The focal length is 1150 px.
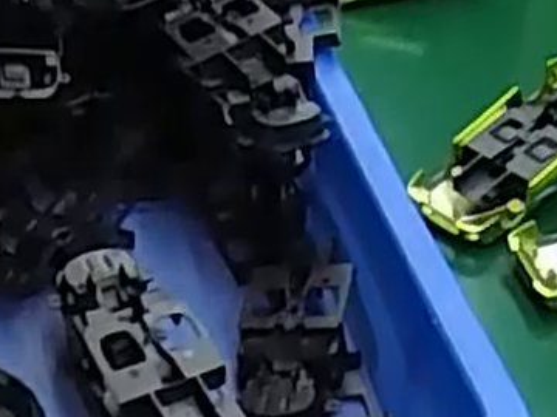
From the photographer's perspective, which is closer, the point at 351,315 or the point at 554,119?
the point at 351,315

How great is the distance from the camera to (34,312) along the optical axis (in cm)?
48.3

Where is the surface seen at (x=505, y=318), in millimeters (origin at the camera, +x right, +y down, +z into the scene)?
(109, 53, 546)

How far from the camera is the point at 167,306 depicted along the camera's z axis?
0.454 meters

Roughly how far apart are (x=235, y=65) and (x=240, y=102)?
0.053 feet

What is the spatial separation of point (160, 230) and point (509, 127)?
19.6 centimetres

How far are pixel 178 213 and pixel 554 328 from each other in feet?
0.609

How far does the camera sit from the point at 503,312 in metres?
0.549

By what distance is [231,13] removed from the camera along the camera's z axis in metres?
0.526

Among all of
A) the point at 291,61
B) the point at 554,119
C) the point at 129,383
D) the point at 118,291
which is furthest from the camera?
the point at 554,119

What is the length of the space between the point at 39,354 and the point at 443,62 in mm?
462

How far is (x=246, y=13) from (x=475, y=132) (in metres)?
0.149

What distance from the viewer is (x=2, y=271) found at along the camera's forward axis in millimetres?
499

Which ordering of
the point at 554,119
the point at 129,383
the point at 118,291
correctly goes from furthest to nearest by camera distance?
the point at 554,119 > the point at 118,291 > the point at 129,383

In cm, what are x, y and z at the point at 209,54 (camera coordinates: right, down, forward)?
(-3.0, -6.8, 51.3)

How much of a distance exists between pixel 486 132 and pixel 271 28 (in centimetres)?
14.5

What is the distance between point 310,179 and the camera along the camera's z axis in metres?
0.526

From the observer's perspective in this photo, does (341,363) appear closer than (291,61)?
Yes

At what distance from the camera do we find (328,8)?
579 mm

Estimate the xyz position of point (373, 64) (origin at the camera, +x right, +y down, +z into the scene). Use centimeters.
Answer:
(6.3, -9.6, 76.7)

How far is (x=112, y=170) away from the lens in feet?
1.748

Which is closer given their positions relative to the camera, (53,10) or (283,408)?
(283,408)

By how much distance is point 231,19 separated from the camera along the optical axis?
0.519 metres
